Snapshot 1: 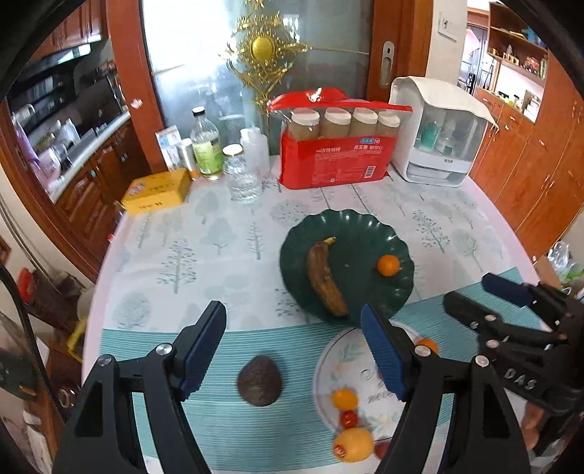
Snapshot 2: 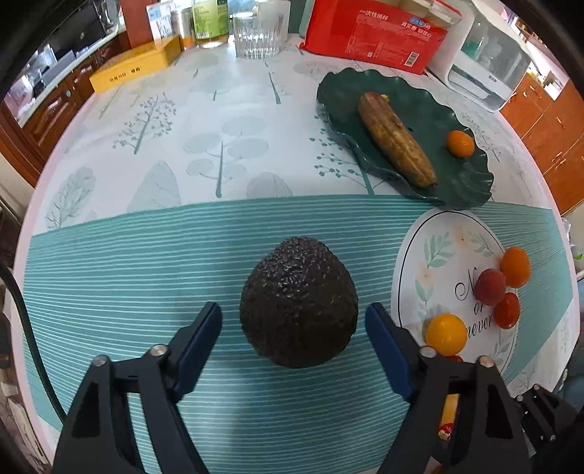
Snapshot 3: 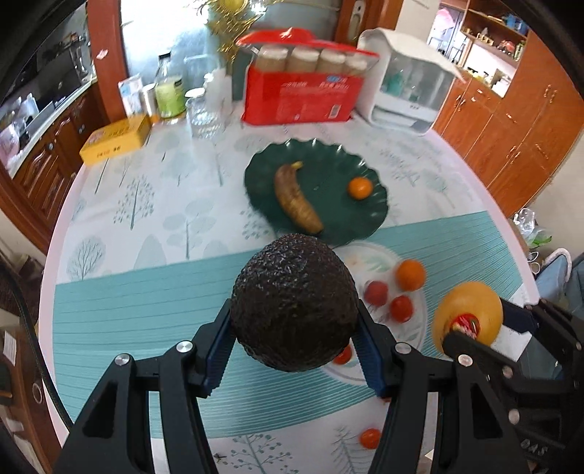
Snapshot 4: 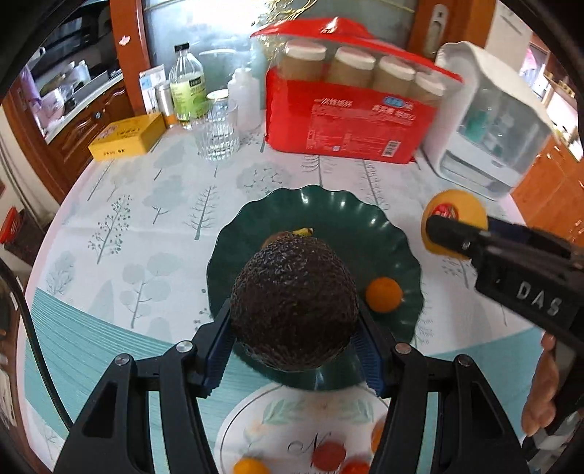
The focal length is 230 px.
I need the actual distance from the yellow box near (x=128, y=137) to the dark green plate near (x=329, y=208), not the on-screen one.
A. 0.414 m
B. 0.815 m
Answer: A
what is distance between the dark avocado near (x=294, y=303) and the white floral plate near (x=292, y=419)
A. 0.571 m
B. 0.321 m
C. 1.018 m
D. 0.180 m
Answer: D
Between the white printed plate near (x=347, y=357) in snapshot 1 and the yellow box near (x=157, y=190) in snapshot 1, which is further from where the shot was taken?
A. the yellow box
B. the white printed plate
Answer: A
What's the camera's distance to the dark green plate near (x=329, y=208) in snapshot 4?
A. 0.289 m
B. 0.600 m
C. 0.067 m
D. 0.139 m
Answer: A
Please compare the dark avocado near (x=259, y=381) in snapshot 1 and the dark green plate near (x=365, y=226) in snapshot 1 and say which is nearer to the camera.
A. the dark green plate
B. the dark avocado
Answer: B
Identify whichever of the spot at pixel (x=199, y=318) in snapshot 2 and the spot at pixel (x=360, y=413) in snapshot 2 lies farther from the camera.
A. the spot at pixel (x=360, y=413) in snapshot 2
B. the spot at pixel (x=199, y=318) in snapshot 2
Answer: A
